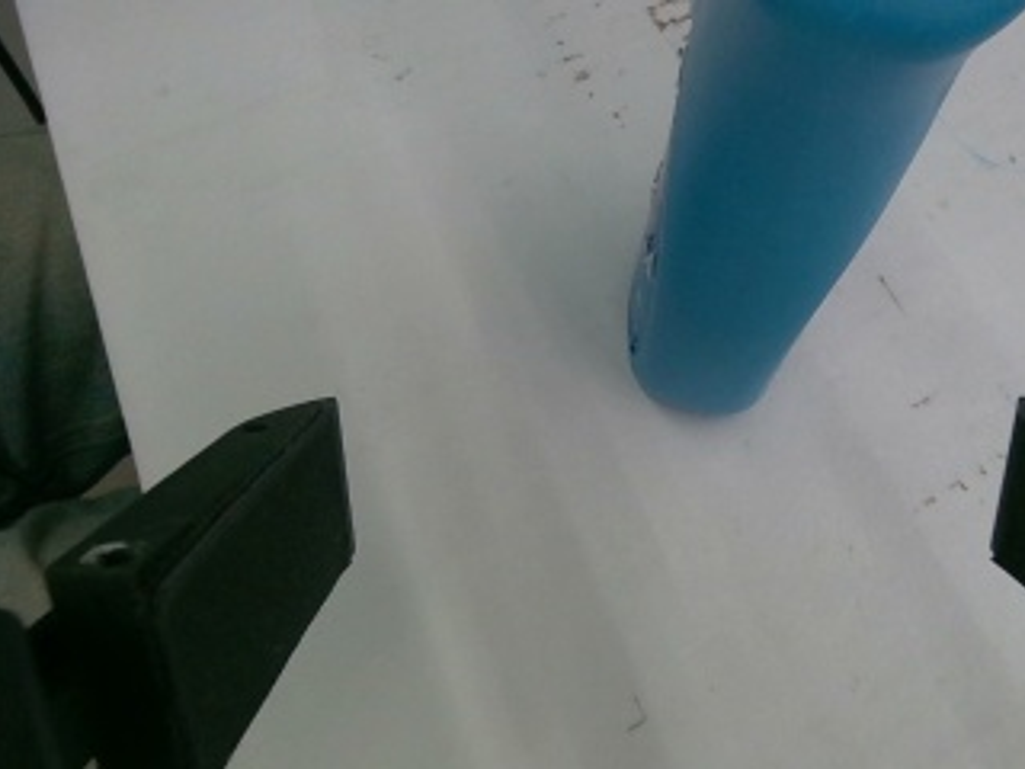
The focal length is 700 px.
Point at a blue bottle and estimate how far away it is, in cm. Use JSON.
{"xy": [815, 75], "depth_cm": 9.9}
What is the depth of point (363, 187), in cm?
24.3
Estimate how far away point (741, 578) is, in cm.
19.7
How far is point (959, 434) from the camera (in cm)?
21.7
